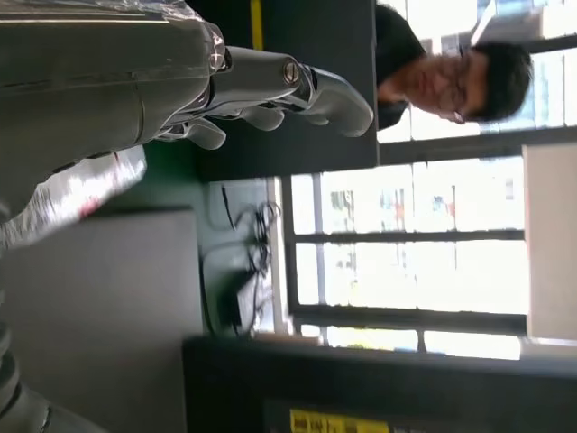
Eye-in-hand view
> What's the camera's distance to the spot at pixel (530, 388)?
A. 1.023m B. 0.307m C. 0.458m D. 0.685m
B.
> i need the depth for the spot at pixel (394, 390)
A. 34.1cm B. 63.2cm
A.
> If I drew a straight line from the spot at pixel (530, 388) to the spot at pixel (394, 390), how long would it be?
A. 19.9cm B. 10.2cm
B.
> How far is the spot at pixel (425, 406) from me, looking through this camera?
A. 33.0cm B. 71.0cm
A.
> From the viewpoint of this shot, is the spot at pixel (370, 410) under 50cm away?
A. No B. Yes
B.
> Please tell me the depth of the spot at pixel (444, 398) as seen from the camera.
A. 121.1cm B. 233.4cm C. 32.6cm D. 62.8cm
C.
